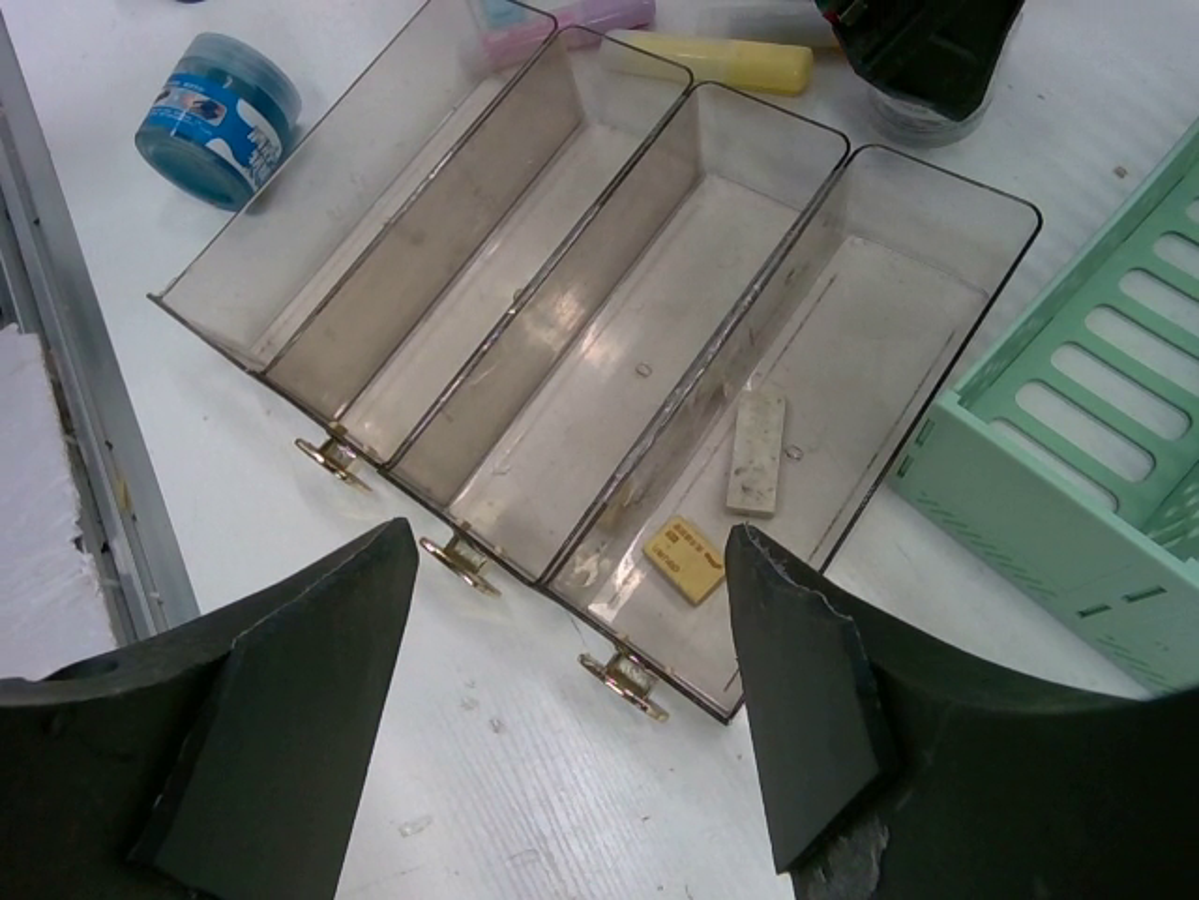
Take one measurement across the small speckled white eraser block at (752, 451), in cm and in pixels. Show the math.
Real size ≈ 2.0 cm
Edges: (733, 449), (780, 454)
Apparent size = √((780 − 733)² + (454 − 449)²) = 47 px
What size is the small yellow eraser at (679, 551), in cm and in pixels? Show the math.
Real size ≈ 3.1 cm
Edges: (660, 532), (714, 586)
Apparent size = √((714 − 660)² + (586 − 532)²) = 76 px
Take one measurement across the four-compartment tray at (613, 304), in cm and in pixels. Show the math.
Real size ≈ 31.9 cm
Edges: (316, 128), (877, 483)
Apparent size = √((877 − 316)² + (483 − 128)²) = 664 px
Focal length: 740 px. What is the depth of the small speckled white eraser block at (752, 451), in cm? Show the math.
Distance = focal length × real size / apparent size = 740 × 2.0 / 47 = 31.5 cm
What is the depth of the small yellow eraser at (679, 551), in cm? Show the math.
Distance = focal length × real size / apparent size = 740 × 3.1 / 76 = 30.2 cm
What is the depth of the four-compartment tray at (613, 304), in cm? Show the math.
Distance = focal length × real size / apparent size = 740 × 31.9 / 664 = 35.6 cm
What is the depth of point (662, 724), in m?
0.296
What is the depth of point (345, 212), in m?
0.403
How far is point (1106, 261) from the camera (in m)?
0.319
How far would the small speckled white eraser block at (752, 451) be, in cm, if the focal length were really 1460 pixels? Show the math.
Distance = focal length × real size / apparent size = 1460 × 2.0 / 47 = 62.1 cm
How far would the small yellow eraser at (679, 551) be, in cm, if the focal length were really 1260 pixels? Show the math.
Distance = focal length × real size / apparent size = 1260 × 3.1 / 76 = 51.4 cm
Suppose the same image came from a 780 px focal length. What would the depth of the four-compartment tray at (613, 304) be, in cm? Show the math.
Distance = focal length × real size / apparent size = 780 × 31.9 / 664 = 37.5 cm
